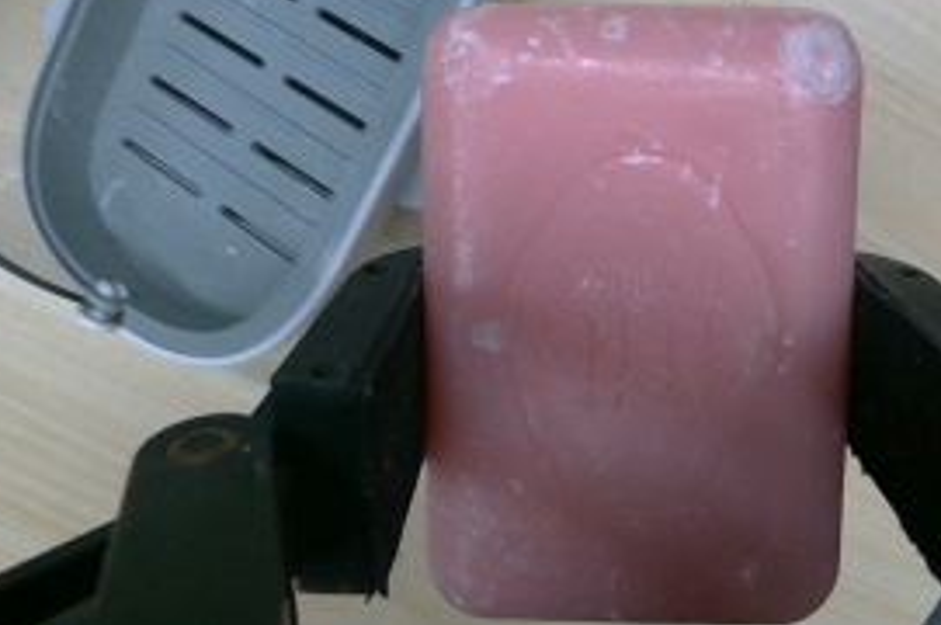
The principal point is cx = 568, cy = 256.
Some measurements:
Q: If the camera's axes are x right, y down, z forward, what are the coordinates of the pink soap bar relative to the camera, in metres?
A: [0.008, -0.013, 0.078]
